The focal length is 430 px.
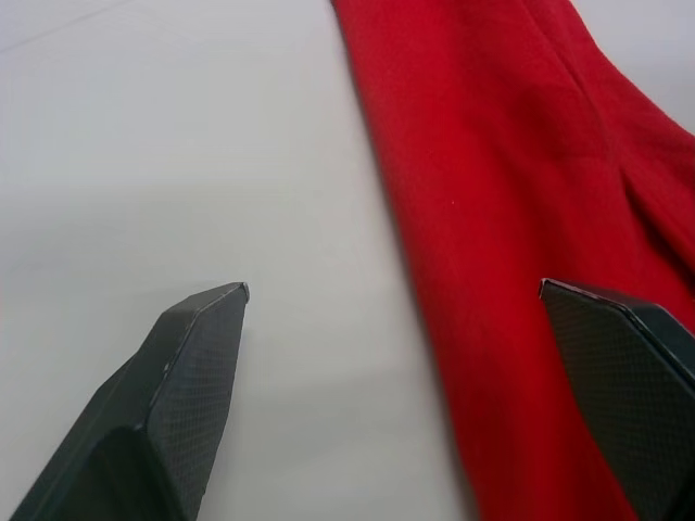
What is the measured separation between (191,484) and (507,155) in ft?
0.484

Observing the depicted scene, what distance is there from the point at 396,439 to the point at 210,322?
59 mm

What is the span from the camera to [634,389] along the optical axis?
0.220 feet

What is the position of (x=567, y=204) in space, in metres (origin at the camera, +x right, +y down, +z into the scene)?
(0.068, -0.017, 0.132)

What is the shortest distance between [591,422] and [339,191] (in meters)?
0.097

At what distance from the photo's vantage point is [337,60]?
186 millimetres

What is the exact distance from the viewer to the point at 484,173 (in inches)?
6.07

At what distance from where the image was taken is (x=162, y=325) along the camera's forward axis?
2.80 inches

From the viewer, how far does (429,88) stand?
173mm

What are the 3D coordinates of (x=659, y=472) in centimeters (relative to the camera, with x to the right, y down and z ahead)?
(4.6, 3.2, 6.3)

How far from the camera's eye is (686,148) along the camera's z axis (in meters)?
0.177

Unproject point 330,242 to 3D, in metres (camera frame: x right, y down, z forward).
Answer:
(-0.005, -0.005, 0.134)

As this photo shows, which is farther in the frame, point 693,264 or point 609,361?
point 693,264

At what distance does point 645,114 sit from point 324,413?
188 mm

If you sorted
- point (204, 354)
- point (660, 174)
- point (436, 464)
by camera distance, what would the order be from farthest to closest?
point (660, 174)
point (436, 464)
point (204, 354)

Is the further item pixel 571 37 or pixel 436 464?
pixel 571 37

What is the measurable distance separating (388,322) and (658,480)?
0.236 ft

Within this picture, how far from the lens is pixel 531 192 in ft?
0.464

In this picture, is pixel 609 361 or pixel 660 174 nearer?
pixel 609 361

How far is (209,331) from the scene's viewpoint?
0.076 metres

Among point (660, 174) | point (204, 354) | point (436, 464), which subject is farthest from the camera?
point (660, 174)

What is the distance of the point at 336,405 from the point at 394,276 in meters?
0.043

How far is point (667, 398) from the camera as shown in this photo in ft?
0.199
